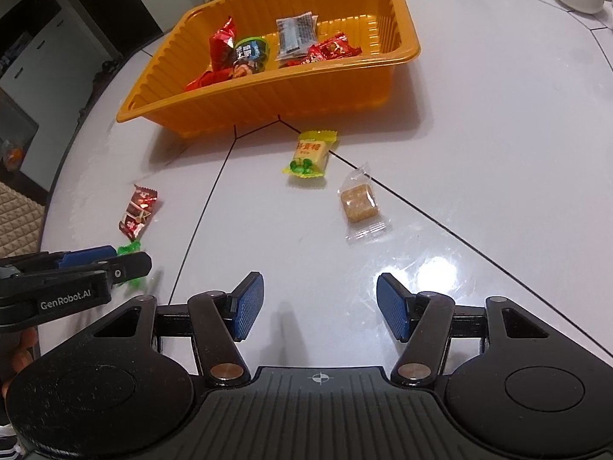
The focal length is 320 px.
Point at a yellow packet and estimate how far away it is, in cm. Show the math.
Pixel: (310, 160)
Edges: (296, 147), (327, 158)
Span in pixels = √((327 - 296)² + (158 - 147)²) = 33 px
Real span ≈ 2.5 cm
Distance = focal length × real span / span in pixels = 320 × 2.5 / 33 = 24.2 cm
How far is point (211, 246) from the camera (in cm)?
24.1
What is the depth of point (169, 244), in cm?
25.4
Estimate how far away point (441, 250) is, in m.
0.192
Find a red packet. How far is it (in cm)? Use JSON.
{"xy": [141, 204], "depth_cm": 26.6}
